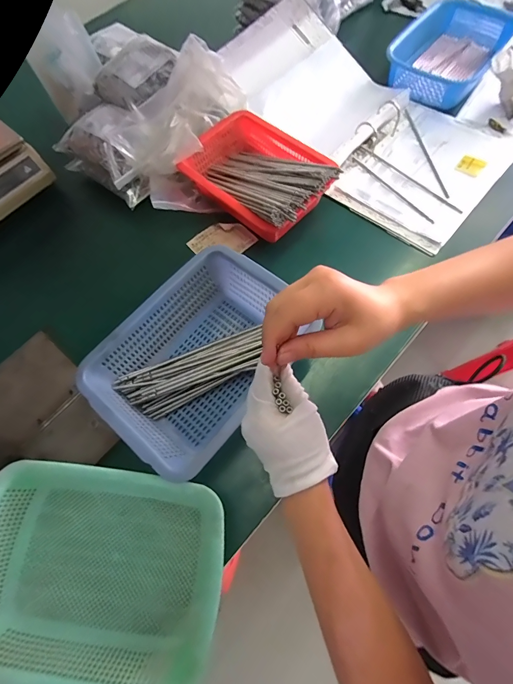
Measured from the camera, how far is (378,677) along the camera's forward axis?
0.238 m

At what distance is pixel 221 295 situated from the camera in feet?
1.988

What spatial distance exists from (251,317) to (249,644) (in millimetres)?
1164

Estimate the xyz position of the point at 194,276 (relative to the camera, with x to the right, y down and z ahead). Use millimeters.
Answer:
(-102, -107, 564)

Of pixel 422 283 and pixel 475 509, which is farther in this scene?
pixel 422 283

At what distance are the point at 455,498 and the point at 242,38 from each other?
2.948 feet

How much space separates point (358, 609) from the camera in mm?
260

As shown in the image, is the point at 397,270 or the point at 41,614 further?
the point at 397,270

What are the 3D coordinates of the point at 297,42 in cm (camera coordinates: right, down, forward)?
(8.9, -65.9, 75.8)

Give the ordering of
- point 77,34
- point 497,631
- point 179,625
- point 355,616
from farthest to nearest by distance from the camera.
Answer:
point 77,34 > point 179,625 > point 355,616 > point 497,631

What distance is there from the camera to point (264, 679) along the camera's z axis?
1100 millimetres

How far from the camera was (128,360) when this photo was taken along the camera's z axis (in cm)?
54.2

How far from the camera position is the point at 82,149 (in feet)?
2.103

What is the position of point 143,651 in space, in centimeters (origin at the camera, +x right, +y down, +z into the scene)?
(-13.7, 37.4, 41.8)

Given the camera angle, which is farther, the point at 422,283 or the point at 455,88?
the point at 455,88

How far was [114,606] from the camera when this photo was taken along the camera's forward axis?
448 mm

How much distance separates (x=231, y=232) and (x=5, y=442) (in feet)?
1.627

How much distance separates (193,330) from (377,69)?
2.856 ft

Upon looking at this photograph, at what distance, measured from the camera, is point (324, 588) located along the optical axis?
26.9 centimetres

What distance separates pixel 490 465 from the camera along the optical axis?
0.236 metres

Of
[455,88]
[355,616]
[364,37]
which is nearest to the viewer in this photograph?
[355,616]

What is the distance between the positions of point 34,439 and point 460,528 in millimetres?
537

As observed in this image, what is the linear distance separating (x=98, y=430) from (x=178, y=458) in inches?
5.75
